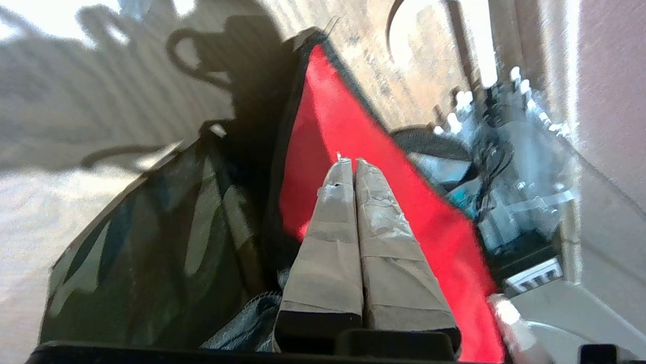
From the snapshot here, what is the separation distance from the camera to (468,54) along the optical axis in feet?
1.037

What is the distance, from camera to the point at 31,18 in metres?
0.192

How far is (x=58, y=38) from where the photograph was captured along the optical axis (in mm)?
201

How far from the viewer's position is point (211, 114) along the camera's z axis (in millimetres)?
254

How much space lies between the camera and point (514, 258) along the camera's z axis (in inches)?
20.47

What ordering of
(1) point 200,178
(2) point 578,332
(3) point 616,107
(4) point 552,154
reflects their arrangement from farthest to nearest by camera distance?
(2) point 578,332 > (4) point 552,154 > (3) point 616,107 > (1) point 200,178

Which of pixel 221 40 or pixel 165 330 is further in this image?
pixel 221 40

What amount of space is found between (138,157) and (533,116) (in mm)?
372

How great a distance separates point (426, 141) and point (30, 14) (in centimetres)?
31.6

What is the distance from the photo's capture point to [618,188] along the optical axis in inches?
14.58

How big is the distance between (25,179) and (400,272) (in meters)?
0.274

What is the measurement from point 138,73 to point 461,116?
0.294 m

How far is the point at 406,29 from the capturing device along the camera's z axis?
28.0 cm

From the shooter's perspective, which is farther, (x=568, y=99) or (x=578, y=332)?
(x=578, y=332)

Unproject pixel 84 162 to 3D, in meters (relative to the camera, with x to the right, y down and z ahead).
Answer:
(-0.174, -0.014, 0.242)

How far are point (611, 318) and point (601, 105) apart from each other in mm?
551

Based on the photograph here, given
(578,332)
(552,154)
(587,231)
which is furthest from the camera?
(578,332)

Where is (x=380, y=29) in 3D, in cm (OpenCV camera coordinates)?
(4.6, -12.3, 27.2)

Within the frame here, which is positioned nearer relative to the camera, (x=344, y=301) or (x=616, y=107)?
(x=344, y=301)

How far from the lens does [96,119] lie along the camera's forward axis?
0.231m

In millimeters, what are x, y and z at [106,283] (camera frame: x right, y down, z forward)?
(-137, 64, 209)

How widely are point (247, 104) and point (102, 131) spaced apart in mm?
104

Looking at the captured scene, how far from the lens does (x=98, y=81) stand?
0.725ft
